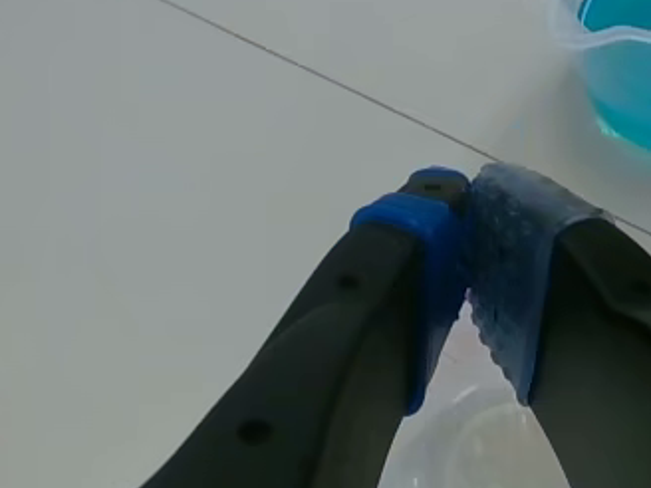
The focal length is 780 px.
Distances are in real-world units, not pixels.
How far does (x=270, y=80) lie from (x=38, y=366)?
0.155 metres

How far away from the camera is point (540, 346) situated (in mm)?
97

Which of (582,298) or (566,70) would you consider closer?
(582,298)

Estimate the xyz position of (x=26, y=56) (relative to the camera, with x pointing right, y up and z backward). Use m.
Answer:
(-0.155, 0.098, -0.413)

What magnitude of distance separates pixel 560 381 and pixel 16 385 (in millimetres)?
298

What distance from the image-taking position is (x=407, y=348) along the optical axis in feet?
0.309

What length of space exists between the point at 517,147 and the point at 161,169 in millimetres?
158

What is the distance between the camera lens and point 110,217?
1.161 feet

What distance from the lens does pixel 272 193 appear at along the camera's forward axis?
1.063 feet

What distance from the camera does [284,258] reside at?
311 millimetres

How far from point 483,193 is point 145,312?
242mm

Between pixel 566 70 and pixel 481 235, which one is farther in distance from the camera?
pixel 566 70

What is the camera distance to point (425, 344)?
10.2cm

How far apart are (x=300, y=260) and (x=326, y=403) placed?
0.242 m

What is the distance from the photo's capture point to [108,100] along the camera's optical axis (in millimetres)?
379

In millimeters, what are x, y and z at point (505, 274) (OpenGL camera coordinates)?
(24, -4, -104)

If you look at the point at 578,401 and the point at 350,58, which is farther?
the point at 350,58

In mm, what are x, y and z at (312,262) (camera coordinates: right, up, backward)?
(-4, -7, -306)

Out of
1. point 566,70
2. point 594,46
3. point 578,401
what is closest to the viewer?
point 578,401

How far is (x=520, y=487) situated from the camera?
24.5cm

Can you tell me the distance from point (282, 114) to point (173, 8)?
0.095 metres

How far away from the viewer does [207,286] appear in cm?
32.2

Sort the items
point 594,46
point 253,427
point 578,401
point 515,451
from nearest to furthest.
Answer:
point 253,427, point 578,401, point 594,46, point 515,451
